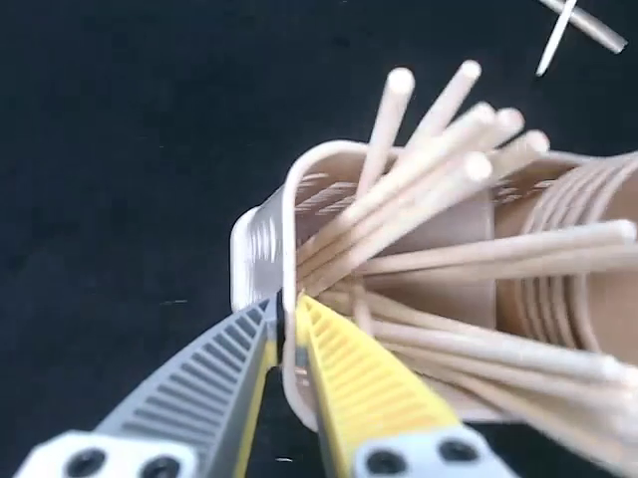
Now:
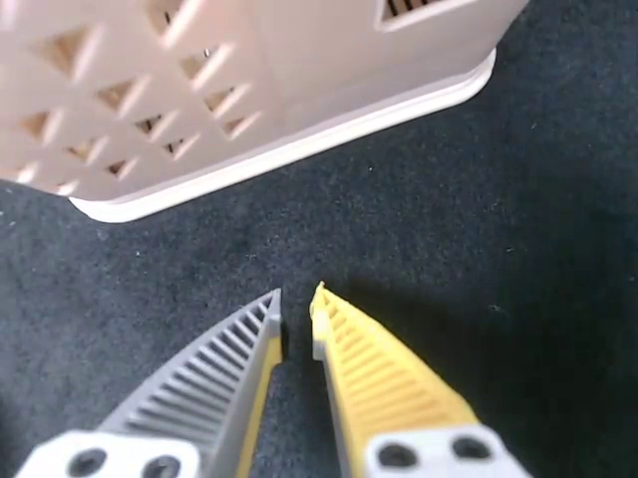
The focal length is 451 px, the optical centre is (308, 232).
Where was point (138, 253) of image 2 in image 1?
hidden
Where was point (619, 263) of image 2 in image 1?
hidden
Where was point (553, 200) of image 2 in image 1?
hidden
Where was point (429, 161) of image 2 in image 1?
hidden
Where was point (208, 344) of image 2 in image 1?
on the gripper
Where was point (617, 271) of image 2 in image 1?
hidden
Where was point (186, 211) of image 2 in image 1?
hidden
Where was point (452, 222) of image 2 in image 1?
hidden
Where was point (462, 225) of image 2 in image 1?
hidden
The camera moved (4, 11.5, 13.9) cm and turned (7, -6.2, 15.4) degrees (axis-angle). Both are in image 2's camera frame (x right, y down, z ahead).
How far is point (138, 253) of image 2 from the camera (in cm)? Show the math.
Match in image 1: hidden, so can't triangulate
Depth by eye ≈ 14.4 cm
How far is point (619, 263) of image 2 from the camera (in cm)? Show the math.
Match in image 1: hidden, so can't triangulate
Depth by eye ≈ 13.9 cm
